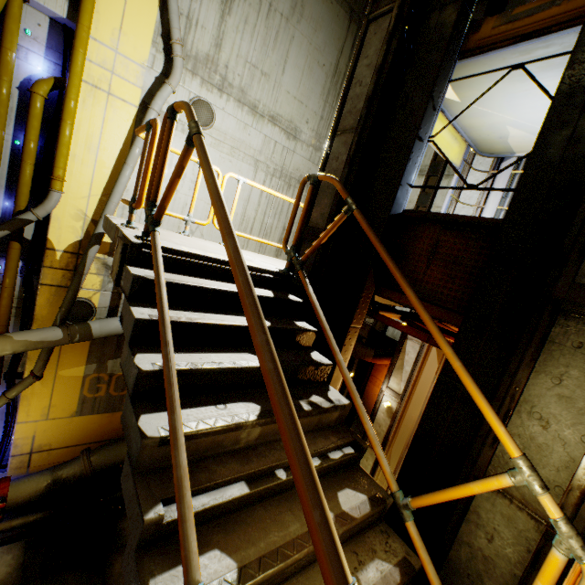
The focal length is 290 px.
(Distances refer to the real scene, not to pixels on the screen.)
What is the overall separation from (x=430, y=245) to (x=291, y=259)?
68.7 inches

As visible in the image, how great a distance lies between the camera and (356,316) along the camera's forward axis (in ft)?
13.0

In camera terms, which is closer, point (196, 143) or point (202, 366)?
point (196, 143)

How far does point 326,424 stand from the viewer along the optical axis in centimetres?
290

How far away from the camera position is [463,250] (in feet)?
10.8

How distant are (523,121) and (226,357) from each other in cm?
568

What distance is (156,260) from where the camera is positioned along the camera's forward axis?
255cm

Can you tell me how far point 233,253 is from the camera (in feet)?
4.86

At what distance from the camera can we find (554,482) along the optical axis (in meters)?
2.03

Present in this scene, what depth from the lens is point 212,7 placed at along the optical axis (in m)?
7.80

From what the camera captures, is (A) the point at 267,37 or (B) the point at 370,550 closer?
(B) the point at 370,550

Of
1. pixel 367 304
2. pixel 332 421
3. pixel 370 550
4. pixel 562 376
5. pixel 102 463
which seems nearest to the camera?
pixel 562 376

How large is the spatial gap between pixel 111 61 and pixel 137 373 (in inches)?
333

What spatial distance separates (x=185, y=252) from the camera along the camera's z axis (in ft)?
10.4

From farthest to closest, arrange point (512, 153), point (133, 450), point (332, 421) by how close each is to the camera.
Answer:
point (512, 153) > point (332, 421) > point (133, 450)

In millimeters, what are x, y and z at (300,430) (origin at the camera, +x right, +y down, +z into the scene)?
(27, 483, 1021)

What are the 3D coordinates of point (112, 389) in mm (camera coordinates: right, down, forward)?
(-5718, 3099, 9312)

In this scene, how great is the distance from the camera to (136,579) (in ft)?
4.98

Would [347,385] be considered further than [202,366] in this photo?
Yes

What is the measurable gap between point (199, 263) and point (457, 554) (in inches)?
138

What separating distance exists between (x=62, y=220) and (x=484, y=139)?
9562 millimetres

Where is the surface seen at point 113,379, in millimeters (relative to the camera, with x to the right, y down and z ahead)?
(-5642, 2756, 9234)

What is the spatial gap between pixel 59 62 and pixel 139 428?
357 inches
